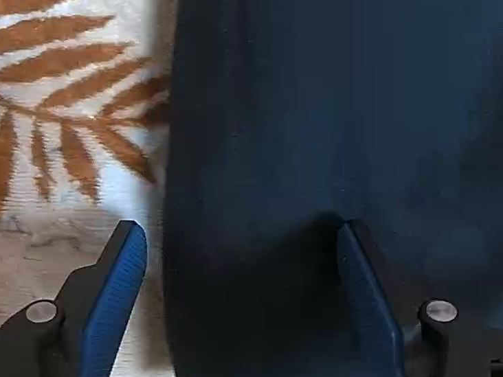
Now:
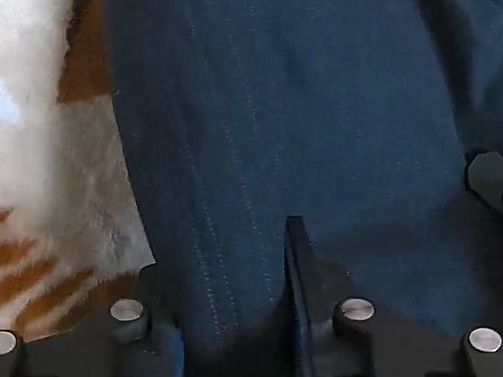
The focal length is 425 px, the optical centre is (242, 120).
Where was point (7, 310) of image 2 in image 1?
[97, 99]
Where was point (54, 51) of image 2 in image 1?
out of view
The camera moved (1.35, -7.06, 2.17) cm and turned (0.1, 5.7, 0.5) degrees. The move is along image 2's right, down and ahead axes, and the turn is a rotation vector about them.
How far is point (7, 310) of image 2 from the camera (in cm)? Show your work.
Match in image 1: (97, 99)
Lens distortion: too large to triangulate
Depth ≈ 11.7 cm
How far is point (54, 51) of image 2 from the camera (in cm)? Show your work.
Match in image 1: out of view, so can't triangulate
Depth ≈ 15.5 cm
